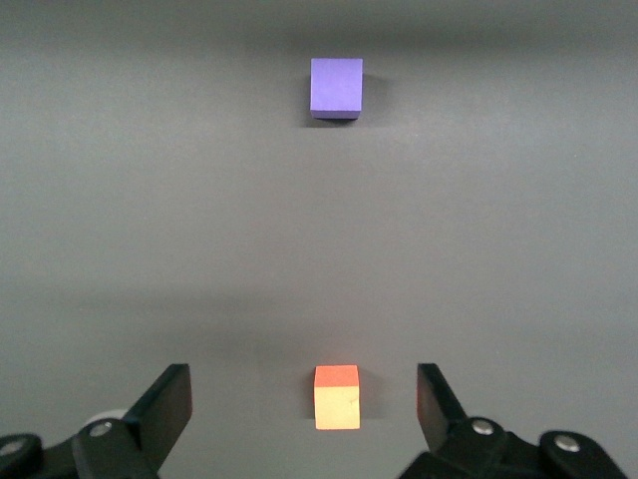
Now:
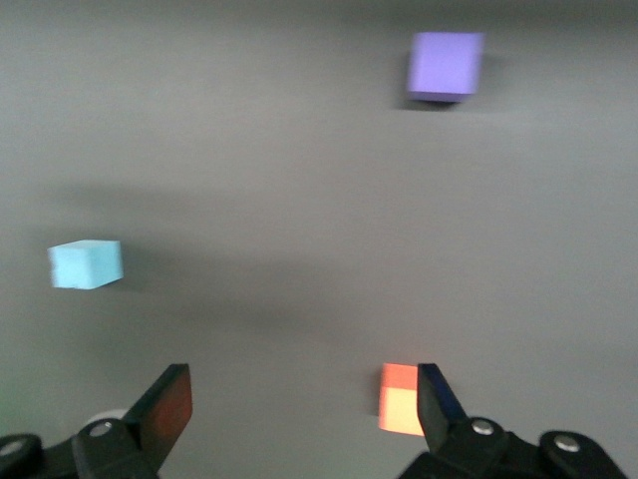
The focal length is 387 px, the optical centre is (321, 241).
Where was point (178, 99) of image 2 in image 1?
[89, 126]
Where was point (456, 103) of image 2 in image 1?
[353, 119]
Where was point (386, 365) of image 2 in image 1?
[318, 368]
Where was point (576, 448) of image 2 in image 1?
on the gripper
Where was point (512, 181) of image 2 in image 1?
[409, 185]
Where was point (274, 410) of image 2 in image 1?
[212, 427]
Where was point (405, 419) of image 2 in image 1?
[337, 416]
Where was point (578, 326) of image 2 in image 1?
[479, 309]
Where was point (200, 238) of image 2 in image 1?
[122, 262]
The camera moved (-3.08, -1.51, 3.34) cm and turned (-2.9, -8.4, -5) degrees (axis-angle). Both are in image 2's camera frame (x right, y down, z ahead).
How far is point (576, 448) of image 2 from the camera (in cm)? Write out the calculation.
Same point in image 1: it moves with the camera, so can't triangulate
Depth ≈ 9.3 cm
